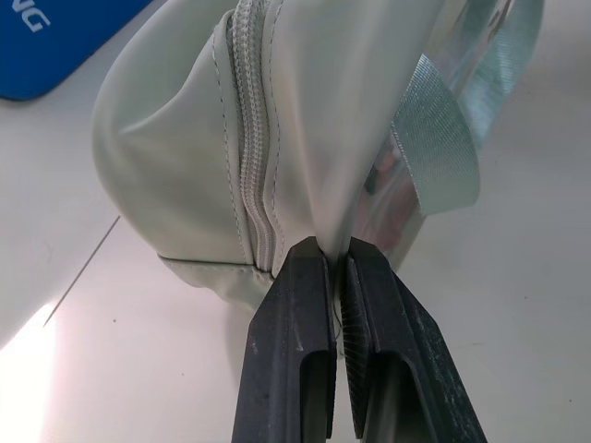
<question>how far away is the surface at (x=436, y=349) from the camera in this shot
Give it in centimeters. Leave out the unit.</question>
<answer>6.3</answer>
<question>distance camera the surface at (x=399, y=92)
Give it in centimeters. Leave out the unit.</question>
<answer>7.5</answer>
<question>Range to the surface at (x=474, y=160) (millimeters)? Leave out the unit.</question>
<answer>117</answer>
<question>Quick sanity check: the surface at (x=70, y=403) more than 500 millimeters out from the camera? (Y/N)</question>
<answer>N</answer>
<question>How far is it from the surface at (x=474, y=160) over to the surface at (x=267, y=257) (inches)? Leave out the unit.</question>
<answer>2.9</answer>
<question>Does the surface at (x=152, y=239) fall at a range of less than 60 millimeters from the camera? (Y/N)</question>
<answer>N</answer>
